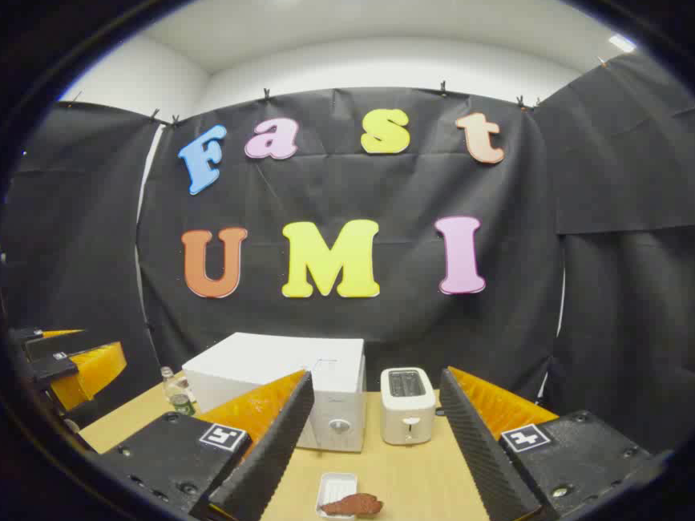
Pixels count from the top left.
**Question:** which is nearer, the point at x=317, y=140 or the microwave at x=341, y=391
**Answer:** microwave at x=341, y=391

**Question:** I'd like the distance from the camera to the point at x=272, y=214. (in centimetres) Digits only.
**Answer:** 96.3

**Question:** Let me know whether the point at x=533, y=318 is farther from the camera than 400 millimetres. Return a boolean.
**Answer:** true

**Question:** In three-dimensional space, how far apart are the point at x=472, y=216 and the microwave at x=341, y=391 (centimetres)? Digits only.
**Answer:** 79.0

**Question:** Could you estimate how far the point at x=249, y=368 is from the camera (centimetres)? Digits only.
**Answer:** 49.9

